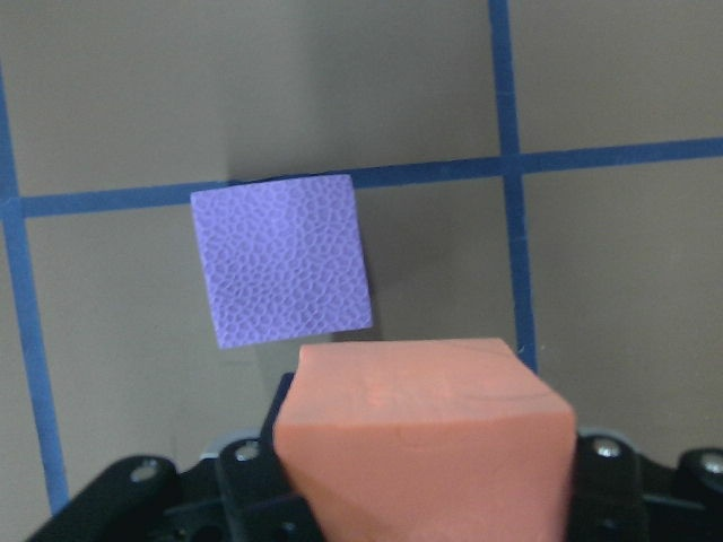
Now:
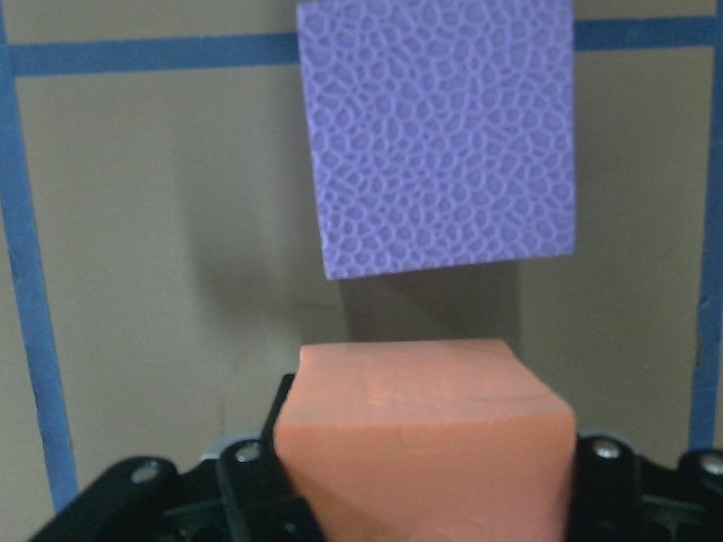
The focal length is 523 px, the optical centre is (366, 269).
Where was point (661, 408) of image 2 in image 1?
hidden
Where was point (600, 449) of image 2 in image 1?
on the gripper
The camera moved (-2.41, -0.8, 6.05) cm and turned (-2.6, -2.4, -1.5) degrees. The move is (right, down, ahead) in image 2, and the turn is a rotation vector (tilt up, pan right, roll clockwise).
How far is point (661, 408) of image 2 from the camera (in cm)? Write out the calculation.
In image 1: hidden, so can't triangulate
Depth by eye ≈ 18.3 cm
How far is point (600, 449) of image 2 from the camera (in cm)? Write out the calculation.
In image 1: it moves with the camera, so can't triangulate
Depth by eye ≈ 10.8 cm
